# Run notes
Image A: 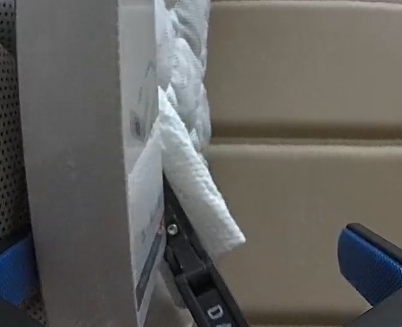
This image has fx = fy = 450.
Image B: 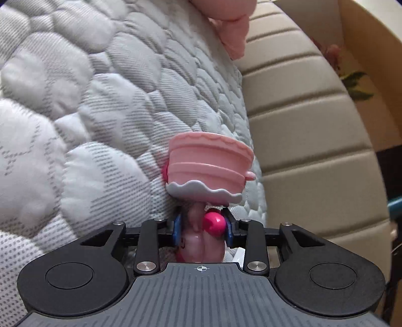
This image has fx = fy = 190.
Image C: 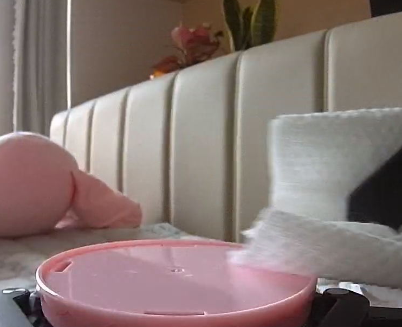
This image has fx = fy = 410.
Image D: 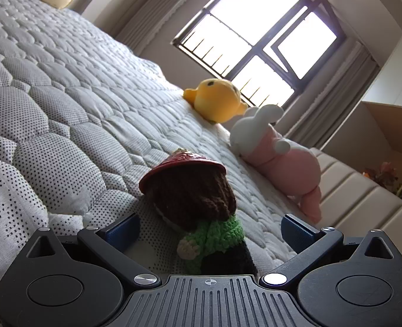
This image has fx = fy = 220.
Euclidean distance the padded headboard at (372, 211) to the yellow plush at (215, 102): 77.3 centimetres.
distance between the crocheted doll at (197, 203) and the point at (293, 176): 66.9 centimetres.
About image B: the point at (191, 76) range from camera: 24.2 centimetres.
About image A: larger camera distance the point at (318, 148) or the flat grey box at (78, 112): The point at (318, 148).
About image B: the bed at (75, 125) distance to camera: 9.3 centimetres.
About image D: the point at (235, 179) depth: 45.0 centimetres.
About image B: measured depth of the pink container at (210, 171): 11.9 centimetres.
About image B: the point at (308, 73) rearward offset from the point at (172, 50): 23.9 centimetres.
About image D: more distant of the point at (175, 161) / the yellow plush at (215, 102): The yellow plush at (215, 102).
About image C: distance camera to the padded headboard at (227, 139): 69.0 centimetres.
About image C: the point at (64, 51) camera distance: 204.1 centimetres.
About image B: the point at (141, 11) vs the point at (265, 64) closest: The point at (141, 11).
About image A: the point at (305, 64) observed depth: 46.2 centimetres.
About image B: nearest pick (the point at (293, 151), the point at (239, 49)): The point at (293, 151).
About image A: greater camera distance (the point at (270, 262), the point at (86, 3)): The point at (270, 262).
